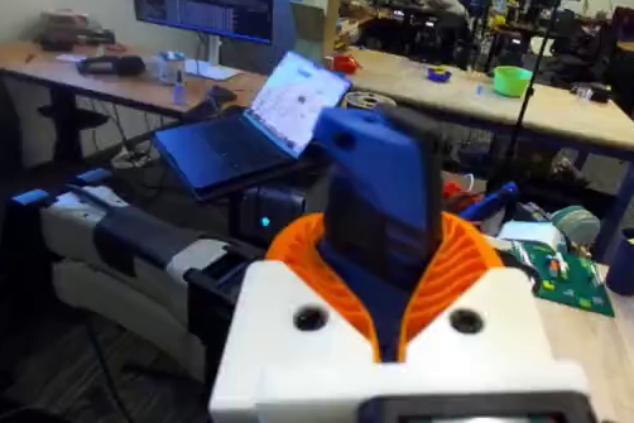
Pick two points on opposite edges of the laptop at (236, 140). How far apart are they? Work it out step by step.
Actual size ~ 41.7 cm
Endpoints: (180, 174), (341, 77)
Size in the image = sqrt((341 - 180)**2 + (174 - 77)**2) = 188 px
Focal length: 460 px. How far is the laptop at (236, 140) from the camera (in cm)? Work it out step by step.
Depth = focal length * actual size / size in the image = 460 * 41.7 / 188 = 102.0 cm
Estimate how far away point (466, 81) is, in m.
2.649
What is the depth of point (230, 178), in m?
0.958
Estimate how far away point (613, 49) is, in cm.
608.9
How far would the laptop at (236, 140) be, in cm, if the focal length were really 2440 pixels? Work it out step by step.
Depth = focal length * actual size / size in the image = 2440 * 41.7 / 188 = 541.2 cm
